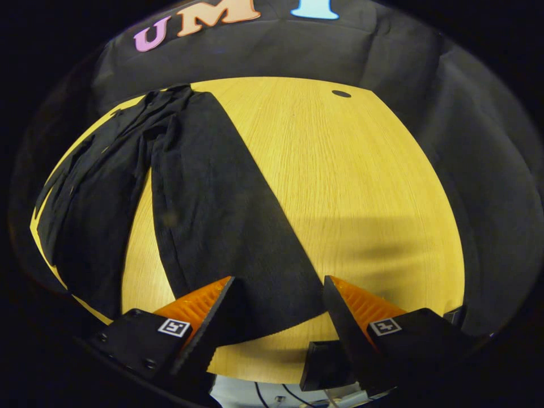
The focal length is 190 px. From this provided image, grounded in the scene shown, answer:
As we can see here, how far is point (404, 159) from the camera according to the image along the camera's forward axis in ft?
0.82

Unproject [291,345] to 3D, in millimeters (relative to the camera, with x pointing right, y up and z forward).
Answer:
(16, -140, 118)

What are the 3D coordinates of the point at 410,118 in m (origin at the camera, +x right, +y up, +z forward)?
(0.565, 0.427, 0.540)

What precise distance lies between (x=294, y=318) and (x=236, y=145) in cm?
26.0

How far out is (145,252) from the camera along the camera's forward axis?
0.17 metres

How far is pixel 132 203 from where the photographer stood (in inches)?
8.03

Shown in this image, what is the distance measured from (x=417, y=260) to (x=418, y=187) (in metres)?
0.13

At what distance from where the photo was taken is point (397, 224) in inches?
7.32

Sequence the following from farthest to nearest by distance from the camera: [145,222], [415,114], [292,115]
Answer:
[415,114], [292,115], [145,222]

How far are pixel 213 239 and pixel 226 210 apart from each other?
3.8 cm

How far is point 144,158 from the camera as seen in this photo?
0.25 m

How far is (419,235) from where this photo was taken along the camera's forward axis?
17.6 cm

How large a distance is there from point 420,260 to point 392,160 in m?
0.18

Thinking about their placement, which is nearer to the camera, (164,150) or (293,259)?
(293,259)

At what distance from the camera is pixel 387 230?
182 millimetres

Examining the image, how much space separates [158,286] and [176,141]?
252mm

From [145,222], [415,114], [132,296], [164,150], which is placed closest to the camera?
[132,296]

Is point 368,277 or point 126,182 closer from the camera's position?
point 368,277

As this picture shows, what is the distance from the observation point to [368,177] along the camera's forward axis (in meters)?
0.23

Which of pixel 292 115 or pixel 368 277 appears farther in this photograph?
pixel 292 115

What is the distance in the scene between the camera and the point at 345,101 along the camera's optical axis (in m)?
0.39

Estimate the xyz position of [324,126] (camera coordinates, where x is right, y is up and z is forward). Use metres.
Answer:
(0.092, 0.161, 0.301)

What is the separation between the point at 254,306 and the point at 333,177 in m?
0.19
